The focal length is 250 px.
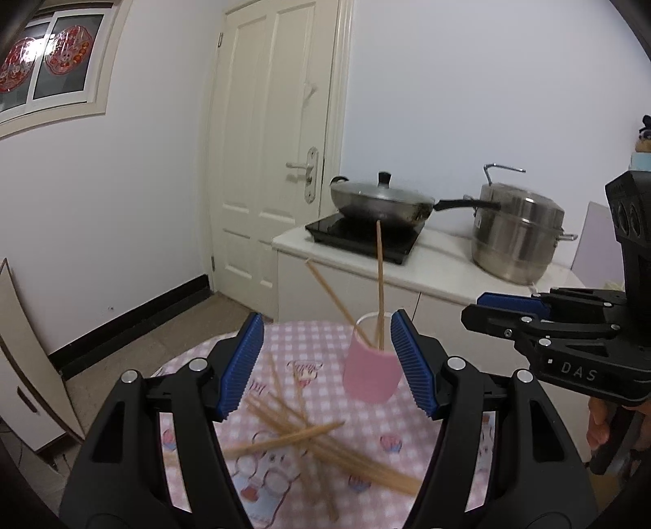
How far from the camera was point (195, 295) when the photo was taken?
1.625 m

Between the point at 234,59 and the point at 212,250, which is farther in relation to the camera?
the point at 212,250

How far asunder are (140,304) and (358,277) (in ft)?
4.826

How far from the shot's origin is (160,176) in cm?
120.8

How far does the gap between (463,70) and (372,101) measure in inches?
15.77

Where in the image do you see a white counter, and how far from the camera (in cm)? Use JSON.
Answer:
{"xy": [444, 269], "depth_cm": 58.6}

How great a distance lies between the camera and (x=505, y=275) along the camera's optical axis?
0.534 meters

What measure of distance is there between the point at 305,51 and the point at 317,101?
0.949 feet

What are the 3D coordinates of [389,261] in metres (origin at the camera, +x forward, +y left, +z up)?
(0.597, -0.148, -0.026)

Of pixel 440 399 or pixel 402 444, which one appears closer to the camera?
pixel 440 399

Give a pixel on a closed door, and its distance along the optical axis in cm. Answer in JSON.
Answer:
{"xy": [269, 163], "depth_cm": 118.4}

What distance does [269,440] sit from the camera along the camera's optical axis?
23.3cm

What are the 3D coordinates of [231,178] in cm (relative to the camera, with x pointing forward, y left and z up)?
(133.5, 55.6, 41.6)

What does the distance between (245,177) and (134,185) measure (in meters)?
0.672

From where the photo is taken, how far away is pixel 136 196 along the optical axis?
1102 millimetres

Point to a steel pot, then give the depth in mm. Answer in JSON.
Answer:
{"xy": [517, 232], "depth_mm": 491}

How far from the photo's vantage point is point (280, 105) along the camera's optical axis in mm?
1054

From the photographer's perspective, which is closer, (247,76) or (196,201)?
(247,76)

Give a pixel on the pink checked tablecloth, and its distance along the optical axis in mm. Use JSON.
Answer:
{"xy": [411, 440], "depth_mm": 240}

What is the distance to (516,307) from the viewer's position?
0.454 ft

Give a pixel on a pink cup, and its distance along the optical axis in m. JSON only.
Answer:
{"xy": [370, 377], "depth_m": 0.278}

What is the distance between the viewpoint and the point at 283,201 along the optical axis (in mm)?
1210

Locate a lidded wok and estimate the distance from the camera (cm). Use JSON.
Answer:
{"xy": [381, 202], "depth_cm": 59.8}
